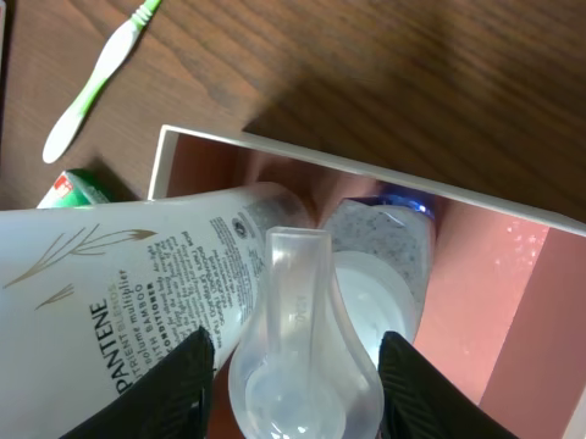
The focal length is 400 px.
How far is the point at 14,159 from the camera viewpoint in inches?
11.45

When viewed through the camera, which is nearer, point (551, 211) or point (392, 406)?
point (392, 406)

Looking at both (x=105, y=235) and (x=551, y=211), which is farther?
(x=551, y=211)

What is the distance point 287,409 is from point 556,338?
0.16 m

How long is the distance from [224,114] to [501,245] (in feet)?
0.60

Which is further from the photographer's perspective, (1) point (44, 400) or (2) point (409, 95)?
(2) point (409, 95)

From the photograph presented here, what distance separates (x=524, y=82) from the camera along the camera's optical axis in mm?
210

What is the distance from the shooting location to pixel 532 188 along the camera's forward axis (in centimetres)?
21.8

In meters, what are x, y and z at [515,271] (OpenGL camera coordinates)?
(0.129, -0.030, -0.227)

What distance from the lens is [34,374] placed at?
74mm

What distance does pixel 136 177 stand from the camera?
0.891 feet

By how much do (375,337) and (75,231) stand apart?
0.10 meters

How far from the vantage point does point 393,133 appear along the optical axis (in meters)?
0.23

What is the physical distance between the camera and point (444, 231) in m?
0.23

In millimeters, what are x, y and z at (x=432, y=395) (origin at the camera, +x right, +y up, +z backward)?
(23, -29, -64)

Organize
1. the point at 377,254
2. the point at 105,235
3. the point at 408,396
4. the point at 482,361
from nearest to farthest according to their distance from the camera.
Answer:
the point at 408,396, the point at 105,235, the point at 377,254, the point at 482,361

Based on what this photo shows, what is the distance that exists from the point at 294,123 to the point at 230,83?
4.8 cm

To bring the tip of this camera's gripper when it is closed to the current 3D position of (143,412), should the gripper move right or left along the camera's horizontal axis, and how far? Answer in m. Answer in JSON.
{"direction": "left", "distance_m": 0.022}

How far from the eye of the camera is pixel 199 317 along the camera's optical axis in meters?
0.12

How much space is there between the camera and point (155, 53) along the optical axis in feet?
0.83

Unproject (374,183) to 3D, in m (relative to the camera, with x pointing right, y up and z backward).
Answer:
(0.048, 0.021, -0.235)

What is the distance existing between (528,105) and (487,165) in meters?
0.04

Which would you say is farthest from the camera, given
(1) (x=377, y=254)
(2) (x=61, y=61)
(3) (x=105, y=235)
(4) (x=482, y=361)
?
(2) (x=61, y=61)

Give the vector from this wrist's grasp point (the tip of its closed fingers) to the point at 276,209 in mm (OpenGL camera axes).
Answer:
(-8, 39, -97)

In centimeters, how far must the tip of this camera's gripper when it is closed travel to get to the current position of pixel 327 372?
1.7

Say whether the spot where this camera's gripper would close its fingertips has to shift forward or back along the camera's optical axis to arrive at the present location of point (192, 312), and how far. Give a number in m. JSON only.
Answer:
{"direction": "forward", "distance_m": 0.020}

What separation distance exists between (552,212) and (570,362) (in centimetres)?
8.8
